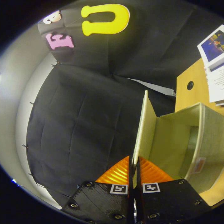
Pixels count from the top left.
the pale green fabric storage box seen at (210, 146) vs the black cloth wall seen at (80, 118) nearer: pale green fabric storage box
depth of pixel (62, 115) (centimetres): 85.2
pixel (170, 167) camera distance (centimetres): 26.0
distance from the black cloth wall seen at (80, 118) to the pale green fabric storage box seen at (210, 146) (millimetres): 870
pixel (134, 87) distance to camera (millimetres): 848
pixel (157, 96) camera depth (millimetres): 824
